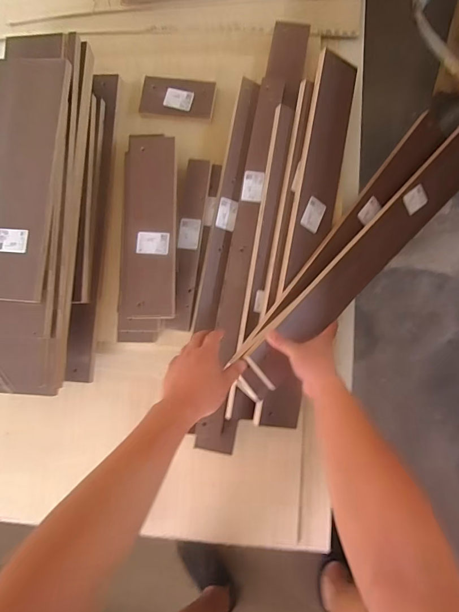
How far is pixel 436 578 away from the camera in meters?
0.296

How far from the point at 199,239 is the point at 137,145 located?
0.723ft

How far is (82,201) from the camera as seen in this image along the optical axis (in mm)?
735

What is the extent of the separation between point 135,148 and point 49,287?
1.055 feet

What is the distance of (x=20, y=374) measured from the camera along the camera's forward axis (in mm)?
644

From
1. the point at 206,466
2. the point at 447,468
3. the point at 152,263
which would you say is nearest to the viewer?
the point at 152,263

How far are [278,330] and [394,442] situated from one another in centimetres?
73.9

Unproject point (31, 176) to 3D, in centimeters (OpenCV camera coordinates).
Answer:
(-35.3, -23.1, 63.8)

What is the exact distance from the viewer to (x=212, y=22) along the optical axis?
0.888 metres

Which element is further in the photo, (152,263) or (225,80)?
(225,80)

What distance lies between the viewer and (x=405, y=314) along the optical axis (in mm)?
1078

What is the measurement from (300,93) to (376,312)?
0.659 m

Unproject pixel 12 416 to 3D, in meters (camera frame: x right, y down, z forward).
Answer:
(-0.476, 0.241, 0.784)

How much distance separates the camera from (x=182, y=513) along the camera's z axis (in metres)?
0.751

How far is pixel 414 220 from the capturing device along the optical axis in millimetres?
769

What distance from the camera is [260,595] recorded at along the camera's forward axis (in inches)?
43.88

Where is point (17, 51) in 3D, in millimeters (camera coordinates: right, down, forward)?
(-423, -509, 715)

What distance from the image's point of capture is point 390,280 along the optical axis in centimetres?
108.6

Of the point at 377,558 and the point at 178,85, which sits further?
the point at 178,85

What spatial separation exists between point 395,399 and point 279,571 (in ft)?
2.160

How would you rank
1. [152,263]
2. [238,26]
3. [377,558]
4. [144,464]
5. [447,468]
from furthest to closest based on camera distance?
[447,468] → [238,26] → [152,263] → [144,464] → [377,558]

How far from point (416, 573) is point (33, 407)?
0.761 meters

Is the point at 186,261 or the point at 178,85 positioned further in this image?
the point at 178,85
